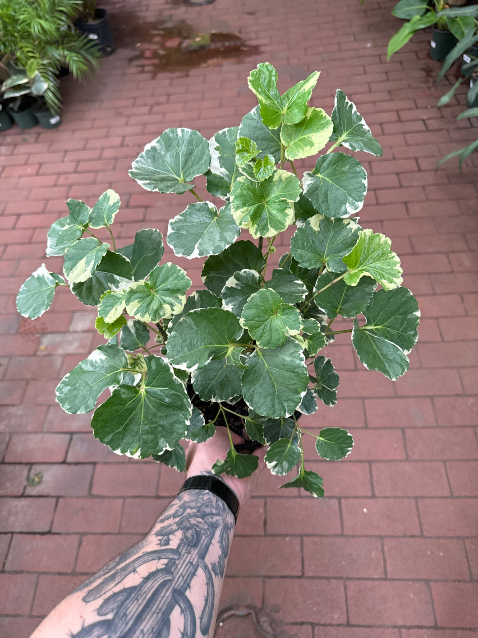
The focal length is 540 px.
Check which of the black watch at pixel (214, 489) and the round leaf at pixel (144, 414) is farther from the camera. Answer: the black watch
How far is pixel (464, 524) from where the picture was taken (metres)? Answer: about 0.883 m
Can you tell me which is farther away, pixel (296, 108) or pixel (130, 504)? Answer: pixel (130, 504)
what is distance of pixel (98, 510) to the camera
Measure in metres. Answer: about 0.945 m
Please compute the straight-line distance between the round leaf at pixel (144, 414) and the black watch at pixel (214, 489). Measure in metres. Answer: about 0.224 m
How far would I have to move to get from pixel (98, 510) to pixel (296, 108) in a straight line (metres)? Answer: about 0.776 m
